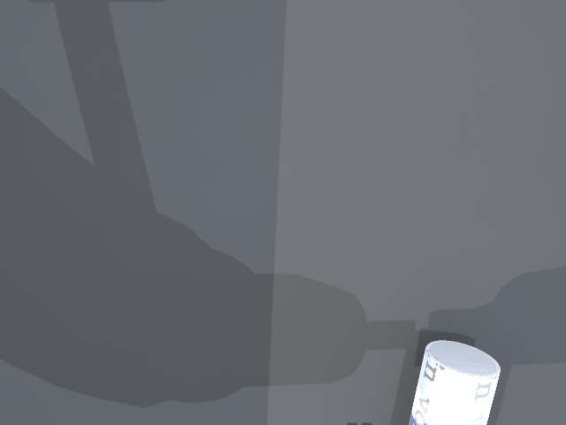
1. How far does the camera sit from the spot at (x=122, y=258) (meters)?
0.18 m.
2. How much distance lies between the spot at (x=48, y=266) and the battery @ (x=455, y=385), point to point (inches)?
6 in.
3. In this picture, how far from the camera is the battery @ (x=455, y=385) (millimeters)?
171 mm.
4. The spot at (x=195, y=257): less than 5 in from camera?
No.
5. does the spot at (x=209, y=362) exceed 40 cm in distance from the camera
No.
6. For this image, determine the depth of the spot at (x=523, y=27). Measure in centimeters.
17 cm.
